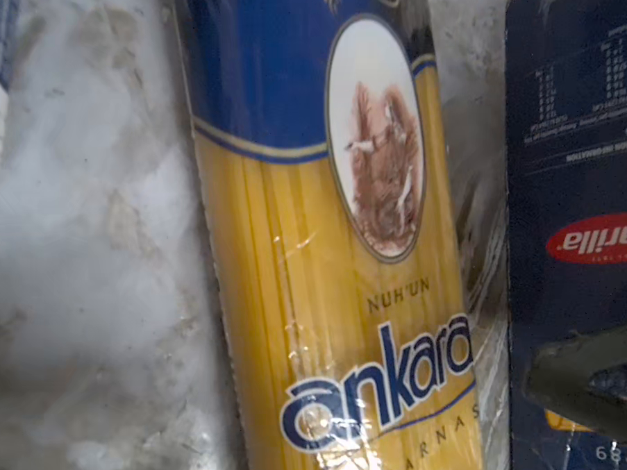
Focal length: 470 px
* **the spot at pixel (227, 455) depth estimate (centimeters):** 12.0
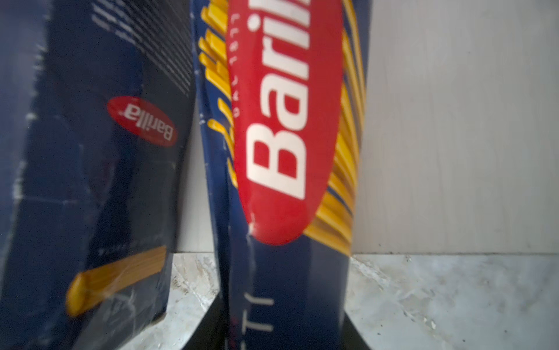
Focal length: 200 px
* **the spot at pixel (184, 102) depth estimate (centimeters):** 11.5
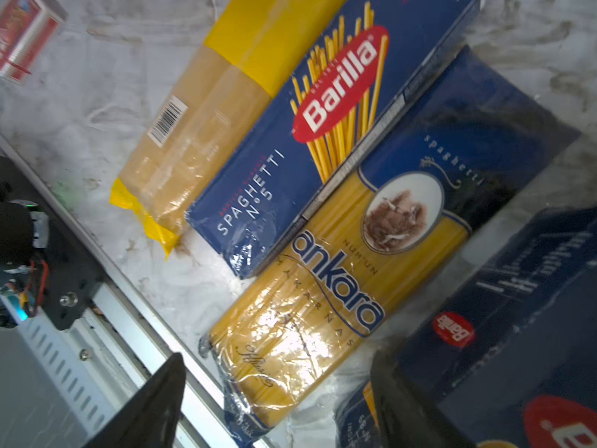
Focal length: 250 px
* **the spot at pixel (411, 240) depth estimate (centimeters):** 16.4
